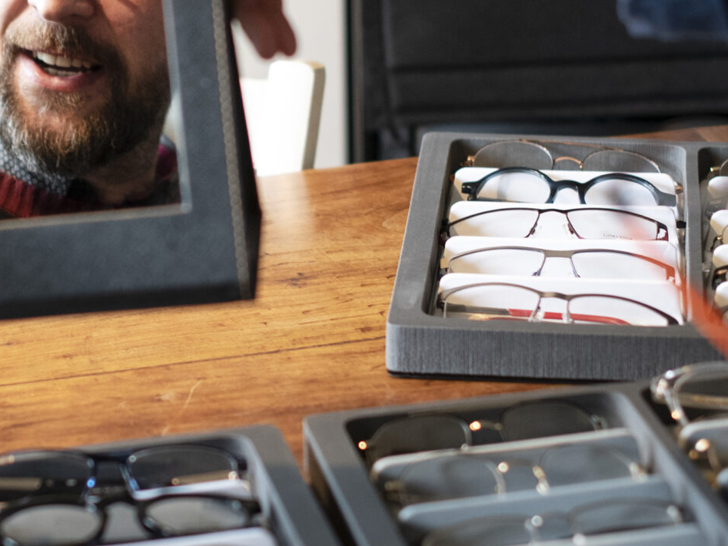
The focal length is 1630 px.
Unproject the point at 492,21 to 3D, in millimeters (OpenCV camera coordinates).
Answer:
(218, -430, 2799)

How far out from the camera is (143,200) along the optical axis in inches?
50.4

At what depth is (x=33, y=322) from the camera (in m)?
1.58

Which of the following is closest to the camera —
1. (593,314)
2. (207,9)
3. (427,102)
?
(207,9)

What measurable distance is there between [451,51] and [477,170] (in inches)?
41.7

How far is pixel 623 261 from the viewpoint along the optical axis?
5.25ft

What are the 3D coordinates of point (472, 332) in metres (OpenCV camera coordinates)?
(0.09, 0.05, 1.45)

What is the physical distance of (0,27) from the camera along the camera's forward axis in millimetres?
1277

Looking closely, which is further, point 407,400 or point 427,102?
point 427,102

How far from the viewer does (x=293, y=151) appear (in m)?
2.29

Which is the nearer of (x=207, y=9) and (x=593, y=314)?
(x=207, y=9)

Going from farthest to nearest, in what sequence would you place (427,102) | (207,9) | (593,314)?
(427,102) → (593,314) → (207,9)

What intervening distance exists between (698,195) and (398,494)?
62 cm

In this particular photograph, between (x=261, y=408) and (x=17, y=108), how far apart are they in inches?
13.3

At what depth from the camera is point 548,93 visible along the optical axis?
2.86 m

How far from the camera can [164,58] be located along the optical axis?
1.26 metres

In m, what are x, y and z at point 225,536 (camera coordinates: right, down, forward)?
(-0.10, 0.19, 1.16)

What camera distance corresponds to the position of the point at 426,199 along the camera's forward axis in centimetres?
168

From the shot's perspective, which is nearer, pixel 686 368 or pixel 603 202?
pixel 686 368

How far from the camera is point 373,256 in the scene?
1741 mm

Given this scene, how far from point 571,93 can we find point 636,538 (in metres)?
1.79

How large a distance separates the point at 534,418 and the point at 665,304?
0.93 ft

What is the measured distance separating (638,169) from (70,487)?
82 cm
